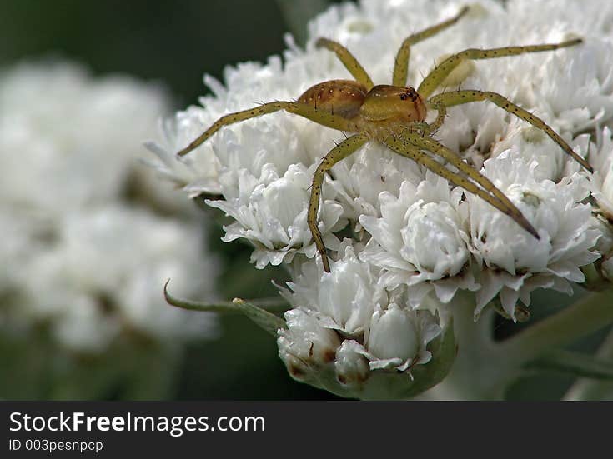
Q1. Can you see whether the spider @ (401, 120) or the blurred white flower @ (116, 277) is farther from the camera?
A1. blurred white flower

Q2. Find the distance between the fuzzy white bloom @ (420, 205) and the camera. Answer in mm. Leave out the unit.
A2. 103

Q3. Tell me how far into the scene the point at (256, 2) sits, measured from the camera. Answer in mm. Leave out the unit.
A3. 188

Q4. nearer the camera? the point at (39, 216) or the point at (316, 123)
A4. point at (316, 123)

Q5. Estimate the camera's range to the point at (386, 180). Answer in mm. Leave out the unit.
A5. 106

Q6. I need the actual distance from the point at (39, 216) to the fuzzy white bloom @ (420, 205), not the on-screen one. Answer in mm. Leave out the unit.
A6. 55

